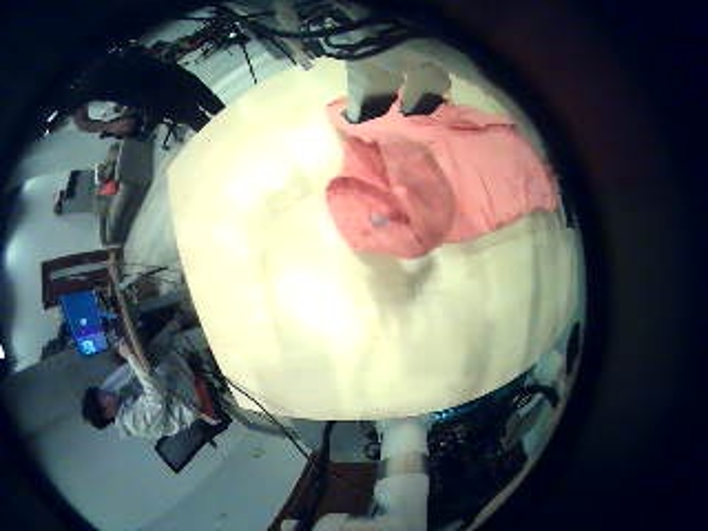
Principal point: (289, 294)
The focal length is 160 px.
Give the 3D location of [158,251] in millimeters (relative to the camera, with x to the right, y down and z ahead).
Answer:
(-1756, -581, 1810)

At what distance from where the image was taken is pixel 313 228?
23.3 cm

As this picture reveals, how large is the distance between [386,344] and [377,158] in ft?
0.782

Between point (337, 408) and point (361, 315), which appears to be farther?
point (337, 408)

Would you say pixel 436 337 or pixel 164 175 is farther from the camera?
pixel 164 175

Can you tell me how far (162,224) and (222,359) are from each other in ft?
7.153

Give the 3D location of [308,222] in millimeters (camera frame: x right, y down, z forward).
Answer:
(28, -108, 234)

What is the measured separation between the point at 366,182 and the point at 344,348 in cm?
23.1

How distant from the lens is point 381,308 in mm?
217

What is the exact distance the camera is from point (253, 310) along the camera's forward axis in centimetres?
31.5

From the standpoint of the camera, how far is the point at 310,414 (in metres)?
0.319

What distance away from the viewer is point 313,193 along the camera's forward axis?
220 mm

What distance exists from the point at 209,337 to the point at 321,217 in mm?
387

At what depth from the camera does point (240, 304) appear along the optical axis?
327 millimetres

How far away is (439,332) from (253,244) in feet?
1.089

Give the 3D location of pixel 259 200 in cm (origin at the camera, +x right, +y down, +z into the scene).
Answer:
(-5.1, -16.2, 25.8)

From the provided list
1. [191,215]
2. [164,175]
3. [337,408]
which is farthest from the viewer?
[164,175]

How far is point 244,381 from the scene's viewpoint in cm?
38.4

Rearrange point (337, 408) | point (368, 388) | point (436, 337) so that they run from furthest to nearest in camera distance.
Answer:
point (337, 408) > point (368, 388) > point (436, 337)

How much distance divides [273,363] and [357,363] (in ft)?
0.548

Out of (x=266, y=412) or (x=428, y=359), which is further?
(x=266, y=412)

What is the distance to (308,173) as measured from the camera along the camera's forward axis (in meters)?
0.215

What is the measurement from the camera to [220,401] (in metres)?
1.151
